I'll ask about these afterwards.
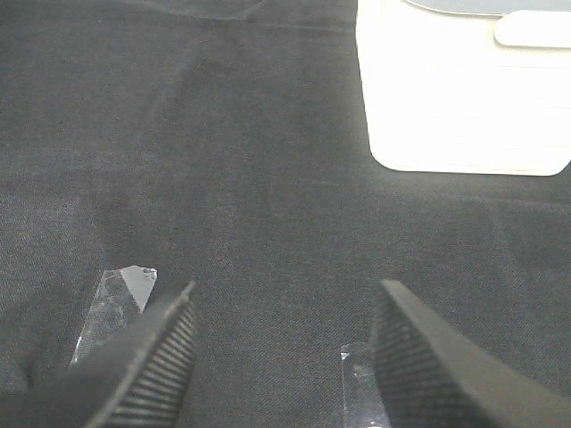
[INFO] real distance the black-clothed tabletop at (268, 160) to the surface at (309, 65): 18.7 cm.
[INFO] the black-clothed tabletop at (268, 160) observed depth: 49.1 cm.
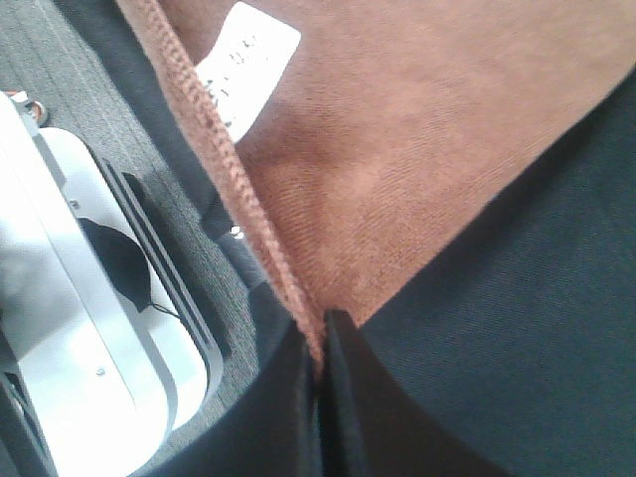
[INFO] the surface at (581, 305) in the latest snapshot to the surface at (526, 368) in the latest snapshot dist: 5.9 cm.
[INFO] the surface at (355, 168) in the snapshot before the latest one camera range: 48.7 cm.
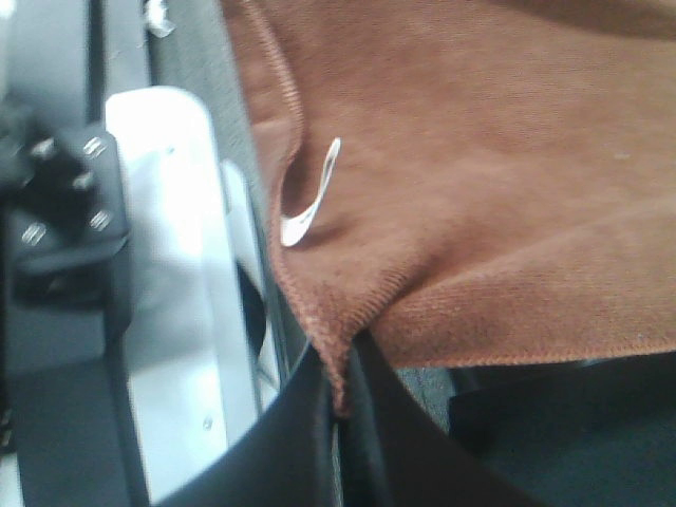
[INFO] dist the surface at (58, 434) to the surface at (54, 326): 5.5 cm.
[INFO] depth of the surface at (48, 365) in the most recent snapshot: 27.8 cm.
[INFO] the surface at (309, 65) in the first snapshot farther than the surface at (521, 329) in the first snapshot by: 23.0 cm.
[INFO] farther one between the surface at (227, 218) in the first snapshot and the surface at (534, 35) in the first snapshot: The surface at (227, 218) in the first snapshot.
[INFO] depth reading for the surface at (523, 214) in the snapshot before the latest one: 35.9 cm.
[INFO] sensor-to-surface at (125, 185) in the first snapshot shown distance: 46.0 cm.
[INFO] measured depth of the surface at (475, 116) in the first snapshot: 42.0 cm.
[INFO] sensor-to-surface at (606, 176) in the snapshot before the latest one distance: 36.1 cm.
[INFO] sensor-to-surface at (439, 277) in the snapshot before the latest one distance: 35.4 cm.
